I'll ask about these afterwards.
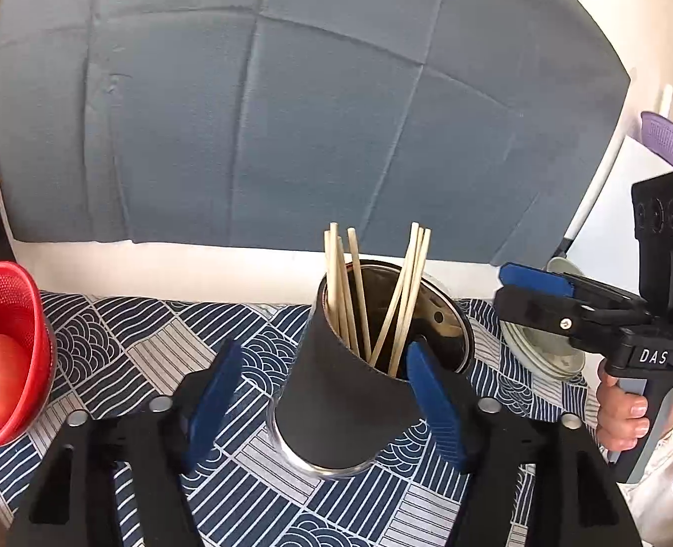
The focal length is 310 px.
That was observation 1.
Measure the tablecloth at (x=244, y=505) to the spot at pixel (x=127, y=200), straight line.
14.7 inches
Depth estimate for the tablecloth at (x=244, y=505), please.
7.5 inches
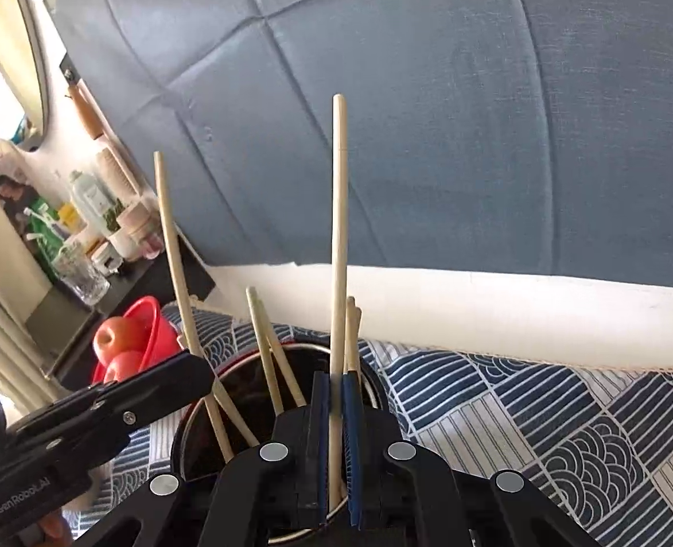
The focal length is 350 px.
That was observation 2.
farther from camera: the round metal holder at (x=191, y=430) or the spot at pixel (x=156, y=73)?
the spot at pixel (x=156, y=73)
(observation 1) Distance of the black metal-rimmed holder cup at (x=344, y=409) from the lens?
6.6 inches
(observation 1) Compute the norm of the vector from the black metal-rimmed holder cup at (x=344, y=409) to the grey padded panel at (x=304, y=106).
12.3 inches
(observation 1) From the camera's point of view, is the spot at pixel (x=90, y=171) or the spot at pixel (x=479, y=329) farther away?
the spot at pixel (x=479, y=329)
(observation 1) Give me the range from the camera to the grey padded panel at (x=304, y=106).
12.5 inches
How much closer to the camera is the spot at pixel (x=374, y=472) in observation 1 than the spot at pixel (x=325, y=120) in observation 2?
2.6 inches
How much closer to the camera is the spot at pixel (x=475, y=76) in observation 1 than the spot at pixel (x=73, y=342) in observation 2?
6.2 inches
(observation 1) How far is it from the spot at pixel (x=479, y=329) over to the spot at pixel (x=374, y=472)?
11.7 inches
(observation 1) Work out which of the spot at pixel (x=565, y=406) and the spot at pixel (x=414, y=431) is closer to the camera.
the spot at pixel (x=414, y=431)
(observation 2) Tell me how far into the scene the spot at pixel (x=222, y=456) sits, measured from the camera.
6.4 inches
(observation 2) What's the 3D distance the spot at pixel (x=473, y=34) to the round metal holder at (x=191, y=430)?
12.1 inches
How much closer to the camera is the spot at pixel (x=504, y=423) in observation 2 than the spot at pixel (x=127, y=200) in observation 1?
3.2 inches
